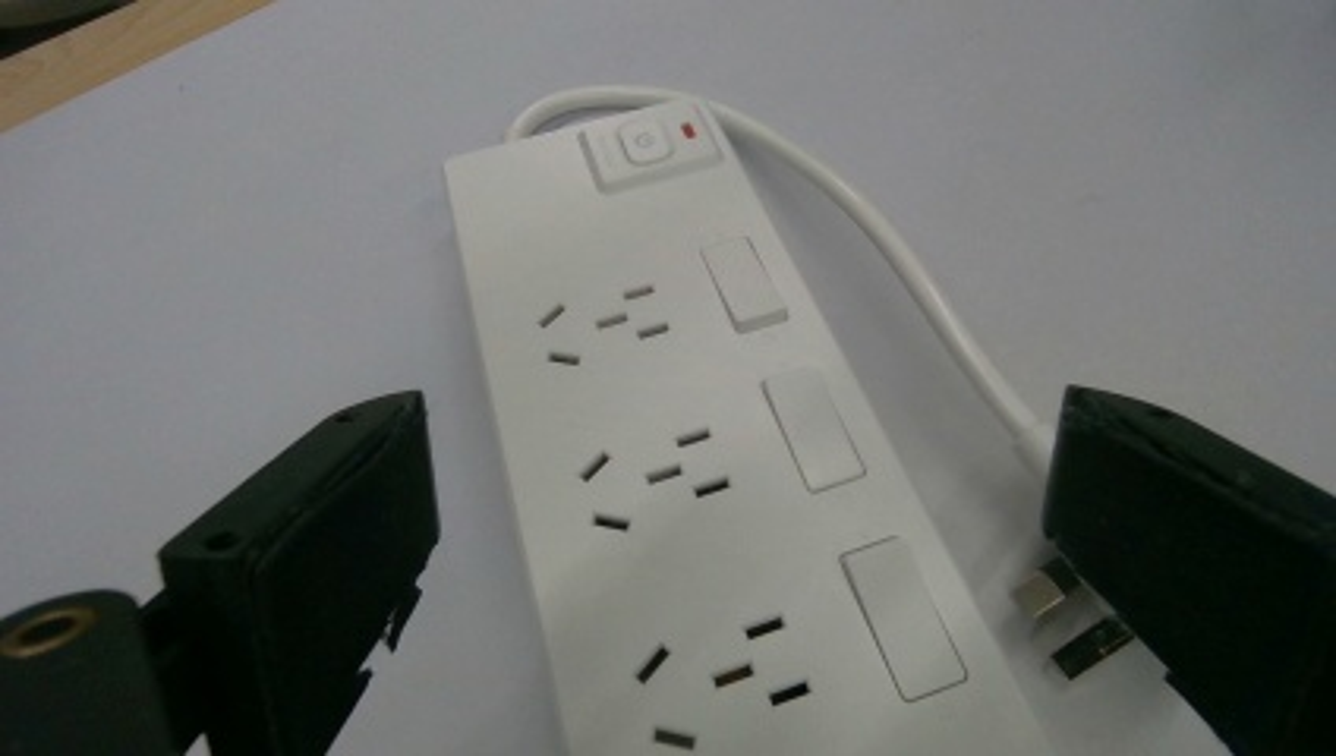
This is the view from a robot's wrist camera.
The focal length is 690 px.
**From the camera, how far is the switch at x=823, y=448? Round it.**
0.15 metres

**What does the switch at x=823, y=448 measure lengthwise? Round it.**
0.03 metres

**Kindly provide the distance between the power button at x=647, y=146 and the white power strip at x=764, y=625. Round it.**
0.14 metres

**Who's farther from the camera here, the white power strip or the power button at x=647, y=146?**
the power button

